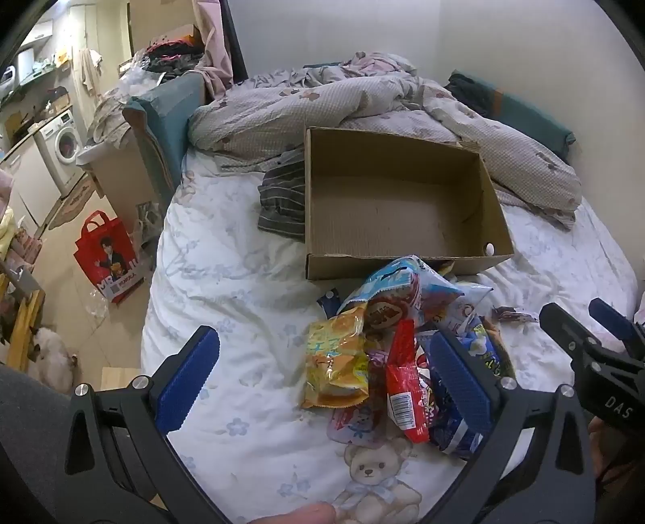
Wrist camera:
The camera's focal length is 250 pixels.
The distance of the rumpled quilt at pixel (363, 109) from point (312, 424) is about 25.3 in.
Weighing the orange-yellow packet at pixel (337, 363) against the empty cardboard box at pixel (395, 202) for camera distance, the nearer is the orange-yellow packet.
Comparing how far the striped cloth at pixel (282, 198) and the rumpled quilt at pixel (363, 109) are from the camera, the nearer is the striped cloth.
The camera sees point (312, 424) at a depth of 8.3 in.
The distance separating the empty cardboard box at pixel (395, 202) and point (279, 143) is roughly 11.5 in.
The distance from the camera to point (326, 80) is 40.0 in.
